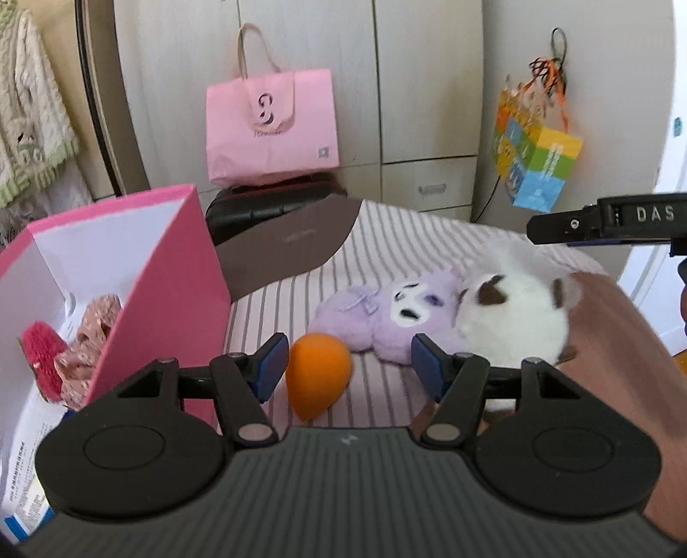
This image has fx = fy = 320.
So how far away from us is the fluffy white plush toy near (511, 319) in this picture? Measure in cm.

15.5 cm

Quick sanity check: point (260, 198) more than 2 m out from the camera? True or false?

false

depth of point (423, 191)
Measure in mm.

1017 mm

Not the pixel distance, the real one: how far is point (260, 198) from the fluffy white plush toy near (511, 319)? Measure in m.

0.674 m

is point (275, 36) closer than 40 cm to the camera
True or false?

false

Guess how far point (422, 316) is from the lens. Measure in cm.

19.4 cm

